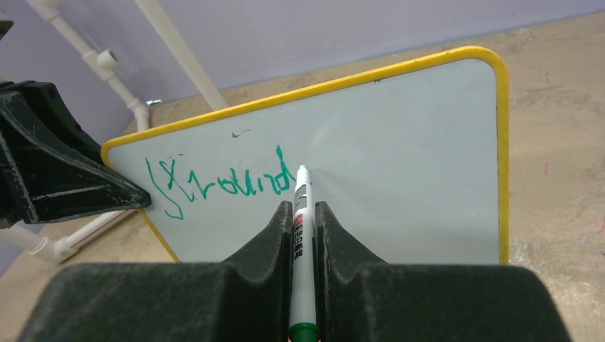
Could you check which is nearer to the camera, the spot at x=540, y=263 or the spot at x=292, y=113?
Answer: spot at x=292, y=113
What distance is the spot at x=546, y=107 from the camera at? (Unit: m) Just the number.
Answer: 0.381
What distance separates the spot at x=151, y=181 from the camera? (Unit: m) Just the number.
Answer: 0.261
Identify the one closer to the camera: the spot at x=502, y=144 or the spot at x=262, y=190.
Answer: spot at x=502, y=144
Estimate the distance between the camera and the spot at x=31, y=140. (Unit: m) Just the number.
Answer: 0.220
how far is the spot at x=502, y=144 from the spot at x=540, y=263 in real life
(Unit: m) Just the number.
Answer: 0.172
